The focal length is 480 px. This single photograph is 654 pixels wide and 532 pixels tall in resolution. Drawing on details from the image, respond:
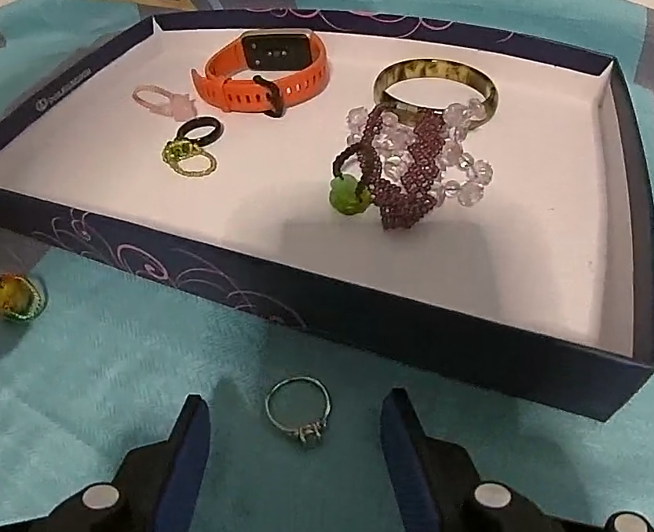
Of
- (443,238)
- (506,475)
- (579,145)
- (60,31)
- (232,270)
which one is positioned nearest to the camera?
(506,475)

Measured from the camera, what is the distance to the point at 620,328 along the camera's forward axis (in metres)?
0.124

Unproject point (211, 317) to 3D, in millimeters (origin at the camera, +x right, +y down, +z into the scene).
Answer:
(-37, 17, 153)

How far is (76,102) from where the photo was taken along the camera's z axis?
249mm

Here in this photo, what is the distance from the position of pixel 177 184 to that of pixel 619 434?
191 millimetres

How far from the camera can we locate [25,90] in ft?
1.011

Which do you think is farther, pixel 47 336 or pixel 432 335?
pixel 47 336

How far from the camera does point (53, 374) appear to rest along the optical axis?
14.2 centimetres

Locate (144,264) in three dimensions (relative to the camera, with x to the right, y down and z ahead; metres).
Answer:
(-0.062, -0.001, 0.155)

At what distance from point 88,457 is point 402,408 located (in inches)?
3.63

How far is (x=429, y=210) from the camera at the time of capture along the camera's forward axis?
0.164m

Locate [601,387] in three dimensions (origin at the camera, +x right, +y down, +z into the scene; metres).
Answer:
(0.070, 0.030, 0.105)

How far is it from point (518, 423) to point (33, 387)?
0.507 ft

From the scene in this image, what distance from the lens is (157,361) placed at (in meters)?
0.143

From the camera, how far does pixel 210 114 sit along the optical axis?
0.772ft

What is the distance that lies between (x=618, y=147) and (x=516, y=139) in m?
0.048

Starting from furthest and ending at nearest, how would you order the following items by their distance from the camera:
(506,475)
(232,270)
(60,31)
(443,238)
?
1. (60,31)
2. (443,238)
3. (232,270)
4. (506,475)

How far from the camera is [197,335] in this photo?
14.9cm

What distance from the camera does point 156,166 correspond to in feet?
0.691

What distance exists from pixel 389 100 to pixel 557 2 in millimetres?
162

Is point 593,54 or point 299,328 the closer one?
point 299,328

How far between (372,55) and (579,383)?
0.210 meters

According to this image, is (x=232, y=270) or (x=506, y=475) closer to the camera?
(x=506, y=475)
